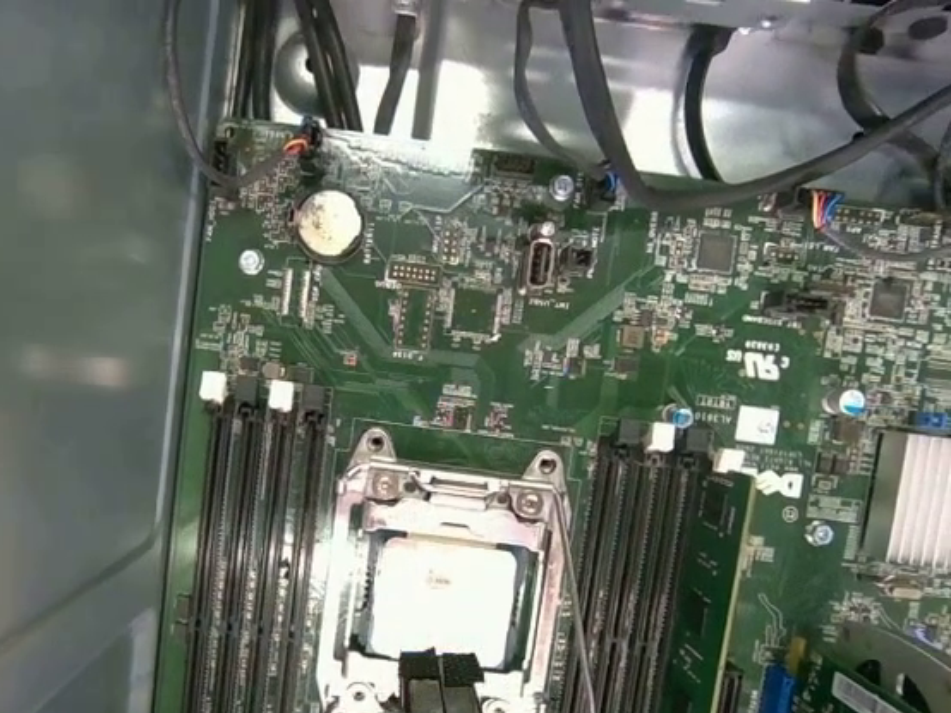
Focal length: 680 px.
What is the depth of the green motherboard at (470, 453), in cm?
22.6
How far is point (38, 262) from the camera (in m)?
0.130
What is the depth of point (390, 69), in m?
0.230
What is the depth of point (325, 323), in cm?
22.1
